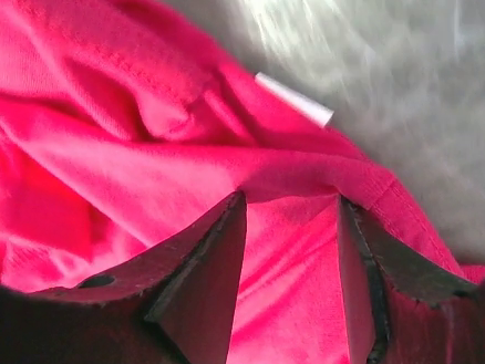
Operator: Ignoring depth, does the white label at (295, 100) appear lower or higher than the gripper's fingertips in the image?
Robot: Higher.
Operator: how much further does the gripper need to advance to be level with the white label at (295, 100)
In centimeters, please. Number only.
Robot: 1.6
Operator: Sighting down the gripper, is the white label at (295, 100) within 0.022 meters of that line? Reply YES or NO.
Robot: NO.
